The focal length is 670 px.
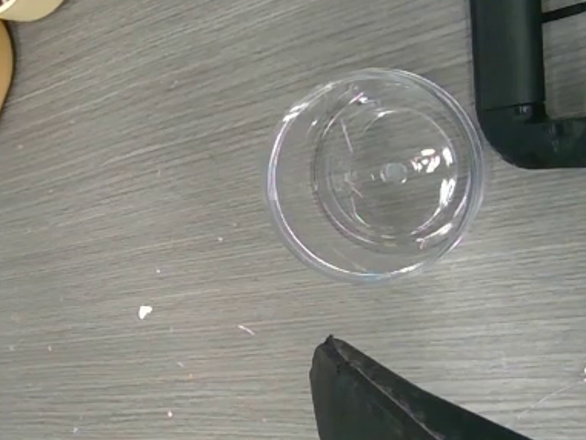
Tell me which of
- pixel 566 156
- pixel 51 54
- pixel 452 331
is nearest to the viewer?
pixel 566 156

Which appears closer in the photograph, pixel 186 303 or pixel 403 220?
pixel 403 220

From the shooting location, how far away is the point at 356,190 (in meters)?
0.329

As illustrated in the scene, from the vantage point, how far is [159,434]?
0.389 meters

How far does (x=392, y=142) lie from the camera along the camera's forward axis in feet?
1.052

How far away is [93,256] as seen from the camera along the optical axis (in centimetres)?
39.1

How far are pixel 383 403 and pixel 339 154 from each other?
0.233m

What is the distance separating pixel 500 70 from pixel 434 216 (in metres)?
0.069

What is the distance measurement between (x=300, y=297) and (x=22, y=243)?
190mm

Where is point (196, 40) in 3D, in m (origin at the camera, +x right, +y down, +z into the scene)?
(-0.051, -0.093, 0.350)

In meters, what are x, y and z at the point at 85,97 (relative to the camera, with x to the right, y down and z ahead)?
(-0.121, -0.072, 0.379)

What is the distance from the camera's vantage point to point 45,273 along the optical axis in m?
0.407

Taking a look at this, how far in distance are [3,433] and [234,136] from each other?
277 millimetres

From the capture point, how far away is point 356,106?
0.325m

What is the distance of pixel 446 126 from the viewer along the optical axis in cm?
31.2

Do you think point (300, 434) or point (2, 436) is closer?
point (300, 434)

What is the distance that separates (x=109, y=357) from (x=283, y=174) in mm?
161

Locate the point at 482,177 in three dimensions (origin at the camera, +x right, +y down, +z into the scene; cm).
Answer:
(7.9, -1.7, 30.8)

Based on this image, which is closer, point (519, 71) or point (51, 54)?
point (519, 71)

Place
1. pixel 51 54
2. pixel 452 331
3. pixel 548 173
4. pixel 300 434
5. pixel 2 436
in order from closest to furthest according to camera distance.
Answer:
pixel 548 173 < pixel 452 331 < pixel 300 434 < pixel 51 54 < pixel 2 436

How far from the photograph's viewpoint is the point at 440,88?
312mm

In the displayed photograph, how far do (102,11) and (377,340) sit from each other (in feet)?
0.759

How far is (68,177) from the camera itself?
390mm
